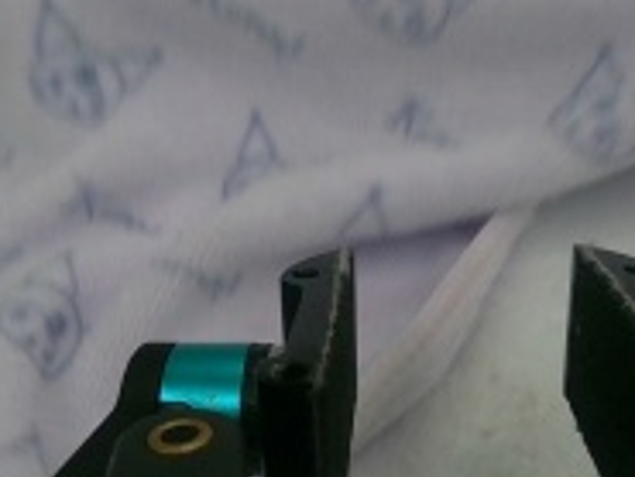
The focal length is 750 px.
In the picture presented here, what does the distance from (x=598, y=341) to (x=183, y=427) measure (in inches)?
2.08

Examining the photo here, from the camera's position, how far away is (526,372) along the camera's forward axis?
5.57 inches

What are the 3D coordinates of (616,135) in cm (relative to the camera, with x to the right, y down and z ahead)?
(5.2, -1.8, 12.6)

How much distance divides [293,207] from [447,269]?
0.106 ft

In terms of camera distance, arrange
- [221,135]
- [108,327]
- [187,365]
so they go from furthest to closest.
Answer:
1. [221,135]
2. [108,327]
3. [187,365]

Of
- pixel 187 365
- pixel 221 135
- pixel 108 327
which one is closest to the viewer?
pixel 187 365

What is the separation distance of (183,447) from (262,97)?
0.09 m

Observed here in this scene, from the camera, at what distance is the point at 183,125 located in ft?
0.49

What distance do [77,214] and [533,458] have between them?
3.77 inches

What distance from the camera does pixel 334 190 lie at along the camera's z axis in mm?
133

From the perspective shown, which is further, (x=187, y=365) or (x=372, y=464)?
(x=372, y=464)

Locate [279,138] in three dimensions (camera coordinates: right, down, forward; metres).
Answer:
(-0.007, -0.018, 0.143)

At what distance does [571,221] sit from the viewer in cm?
16.1

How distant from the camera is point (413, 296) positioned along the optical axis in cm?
14.4

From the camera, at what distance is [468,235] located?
14.5 centimetres

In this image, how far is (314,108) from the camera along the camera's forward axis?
0.464 feet

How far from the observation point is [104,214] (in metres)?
0.14

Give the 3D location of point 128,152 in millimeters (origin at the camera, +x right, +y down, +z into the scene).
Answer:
(-36, -16, 149)

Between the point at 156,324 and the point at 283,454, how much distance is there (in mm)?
60

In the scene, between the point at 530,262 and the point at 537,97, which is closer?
the point at 537,97

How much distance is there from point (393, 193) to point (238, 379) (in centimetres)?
6.3

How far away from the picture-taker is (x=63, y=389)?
0.378ft
